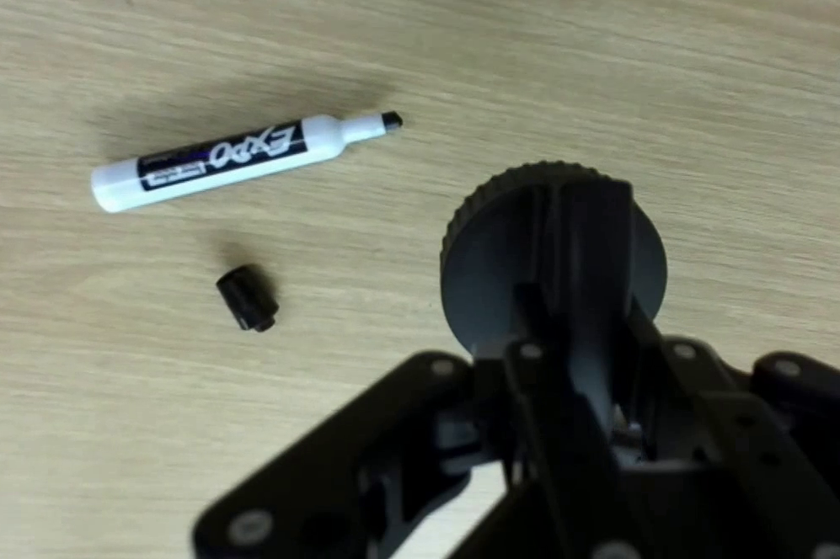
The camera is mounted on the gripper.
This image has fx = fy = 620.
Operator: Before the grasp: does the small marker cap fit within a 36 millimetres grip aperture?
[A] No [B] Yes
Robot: B
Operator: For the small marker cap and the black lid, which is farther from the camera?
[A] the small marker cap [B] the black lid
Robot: A
